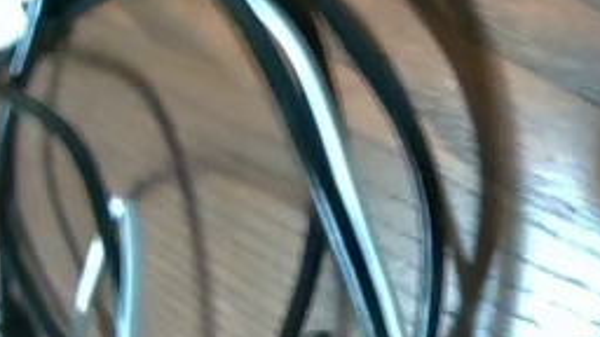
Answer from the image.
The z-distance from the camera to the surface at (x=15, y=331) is 23.7 cm.
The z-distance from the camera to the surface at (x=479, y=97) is 12.6 cm.
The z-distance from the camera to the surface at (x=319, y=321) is 16.1 cm.
